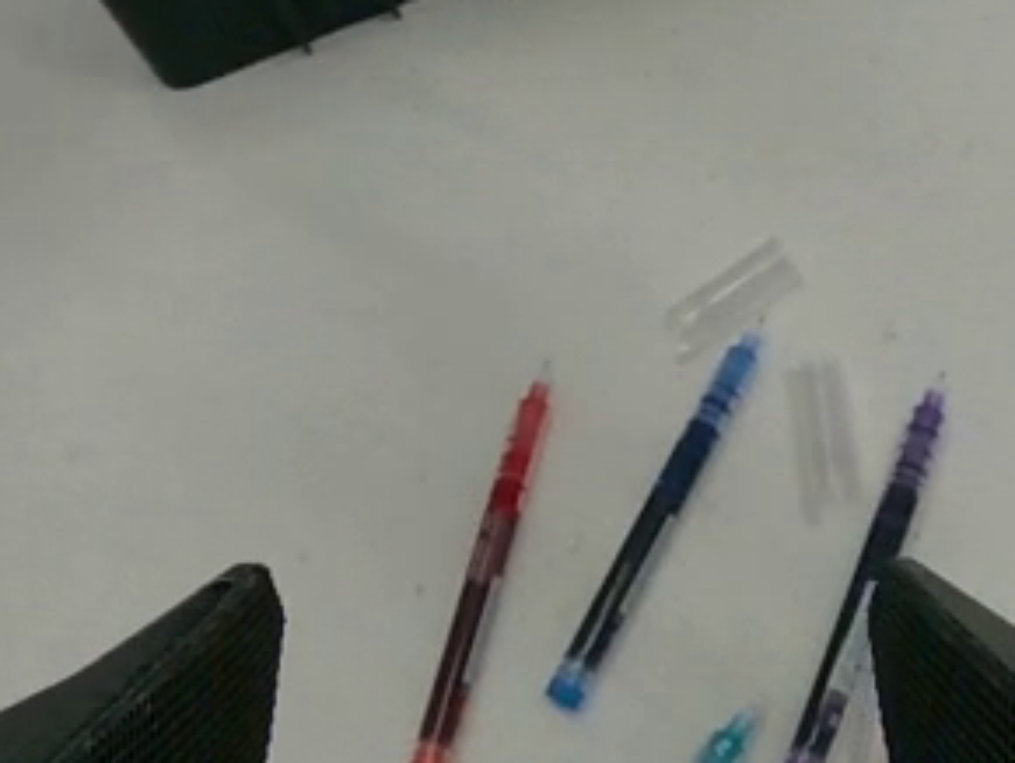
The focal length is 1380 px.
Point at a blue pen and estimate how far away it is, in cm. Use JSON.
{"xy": [572, 684], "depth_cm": 35.6}
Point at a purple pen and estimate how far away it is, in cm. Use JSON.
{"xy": [897, 505], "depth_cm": 36.1}
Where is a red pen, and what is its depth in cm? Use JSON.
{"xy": [509, 491], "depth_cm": 38.2}
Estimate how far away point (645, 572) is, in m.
0.368
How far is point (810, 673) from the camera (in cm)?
35.2
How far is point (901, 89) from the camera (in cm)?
42.4
